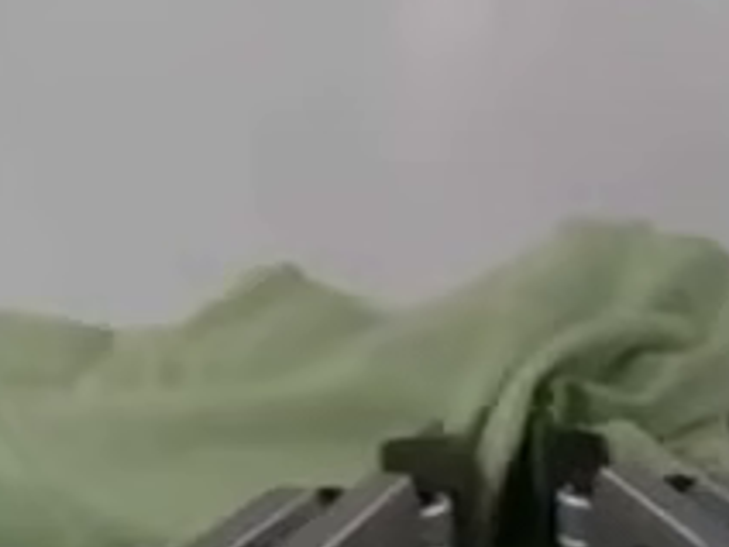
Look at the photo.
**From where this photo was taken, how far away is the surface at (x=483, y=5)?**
about 49.9 cm

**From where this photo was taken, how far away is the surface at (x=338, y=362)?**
about 27.6 cm

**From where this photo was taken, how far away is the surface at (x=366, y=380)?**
about 27.2 cm

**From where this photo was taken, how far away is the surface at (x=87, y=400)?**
about 27.8 cm

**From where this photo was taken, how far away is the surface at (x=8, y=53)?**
about 46.2 cm

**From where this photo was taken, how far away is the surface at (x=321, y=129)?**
about 41.1 cm

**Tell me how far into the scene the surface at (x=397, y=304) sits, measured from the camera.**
about 32.5 cm

